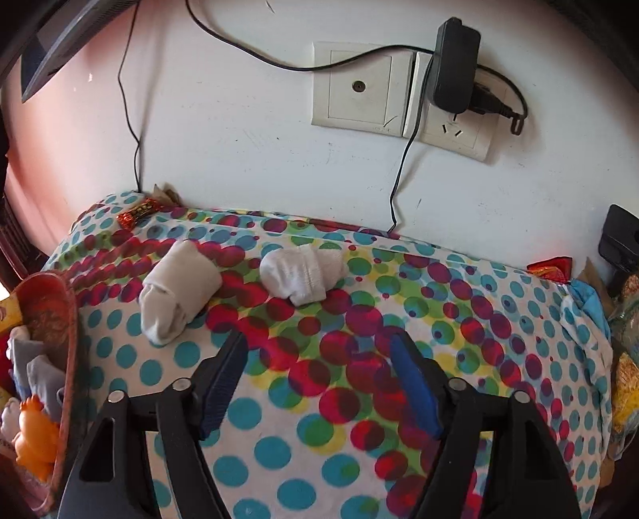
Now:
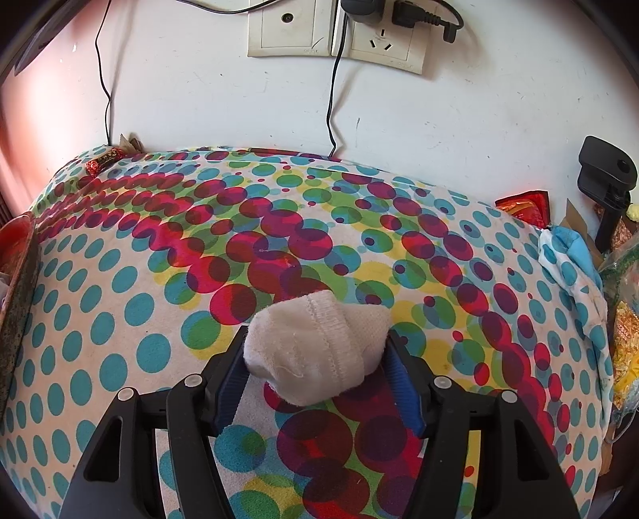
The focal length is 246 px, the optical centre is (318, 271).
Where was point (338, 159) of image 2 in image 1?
[397, 235]
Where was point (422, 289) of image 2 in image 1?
[477, 373]
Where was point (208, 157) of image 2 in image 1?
[265, 226]
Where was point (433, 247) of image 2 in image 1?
[483, 331]
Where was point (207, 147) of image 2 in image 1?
[259, 212]
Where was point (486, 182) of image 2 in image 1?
[521, 251]
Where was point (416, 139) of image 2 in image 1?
[468, 219]
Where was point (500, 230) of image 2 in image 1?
[530, 298]
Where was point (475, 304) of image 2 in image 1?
[512, 377]
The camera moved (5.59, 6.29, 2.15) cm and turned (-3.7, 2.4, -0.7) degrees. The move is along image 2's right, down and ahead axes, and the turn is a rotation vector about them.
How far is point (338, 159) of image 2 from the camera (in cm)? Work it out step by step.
In image 1: (397, 235)
Lens distortion: too large to triangulate
Depth ~ 24.5 cm
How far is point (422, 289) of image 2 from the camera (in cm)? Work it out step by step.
In image 1: (477, 373)
Lens distortion: too large to triangulate
Depth ~ 14.8 cm
